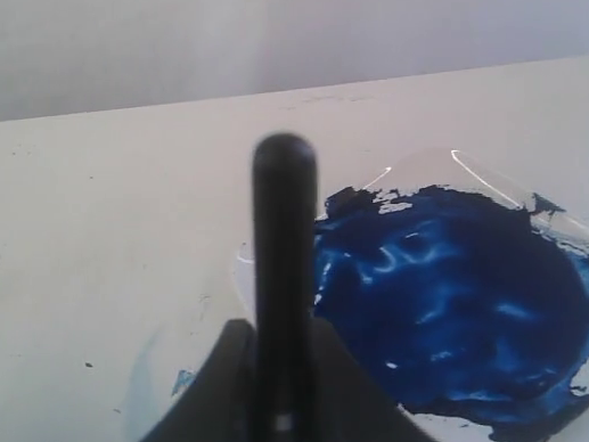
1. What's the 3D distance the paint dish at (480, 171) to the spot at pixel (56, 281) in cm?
approx. 37.6 cm
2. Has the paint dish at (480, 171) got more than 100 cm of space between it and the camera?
no
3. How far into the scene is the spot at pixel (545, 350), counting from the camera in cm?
approx. 36.3 cm
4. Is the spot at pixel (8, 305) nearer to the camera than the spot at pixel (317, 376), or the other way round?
the spot at pixel (317, 376)
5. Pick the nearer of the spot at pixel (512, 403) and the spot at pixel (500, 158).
the spot at pixel (512, 403)
